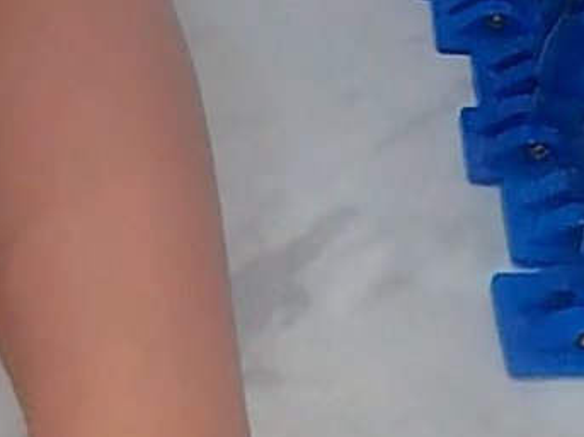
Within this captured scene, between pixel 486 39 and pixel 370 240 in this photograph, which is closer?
pixel 370 240

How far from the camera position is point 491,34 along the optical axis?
1.185 ft

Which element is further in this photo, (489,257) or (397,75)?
(397,75)

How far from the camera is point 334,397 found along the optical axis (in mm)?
268

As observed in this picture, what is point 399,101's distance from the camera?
352 millimetres

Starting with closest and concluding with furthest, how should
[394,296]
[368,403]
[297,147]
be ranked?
1. [368,403]
2. [394,296]
3. [297,147]

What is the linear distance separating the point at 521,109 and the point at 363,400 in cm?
12.3

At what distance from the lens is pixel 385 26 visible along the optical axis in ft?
1.248

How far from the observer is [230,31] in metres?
0.378

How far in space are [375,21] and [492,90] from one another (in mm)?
66

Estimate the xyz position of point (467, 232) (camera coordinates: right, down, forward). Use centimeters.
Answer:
(5.7, 0.4, 30.9)

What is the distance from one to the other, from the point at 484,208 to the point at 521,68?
6.0cm

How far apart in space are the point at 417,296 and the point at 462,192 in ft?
0.150

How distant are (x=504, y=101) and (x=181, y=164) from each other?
0.128 m

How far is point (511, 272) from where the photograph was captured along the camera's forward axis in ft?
0.961

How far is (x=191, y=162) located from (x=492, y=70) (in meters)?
0.135

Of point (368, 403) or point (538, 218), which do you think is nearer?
point (368, 403)

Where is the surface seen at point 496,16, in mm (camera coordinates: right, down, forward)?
(79, -78, 361)

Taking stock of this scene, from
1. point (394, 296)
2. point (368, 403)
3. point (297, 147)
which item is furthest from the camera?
point (297, 147)

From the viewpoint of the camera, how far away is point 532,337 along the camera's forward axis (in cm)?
27.6

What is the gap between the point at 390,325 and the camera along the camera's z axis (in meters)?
0.287

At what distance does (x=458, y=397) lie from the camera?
269mm

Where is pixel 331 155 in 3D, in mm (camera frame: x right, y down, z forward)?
(14, -22, 334)
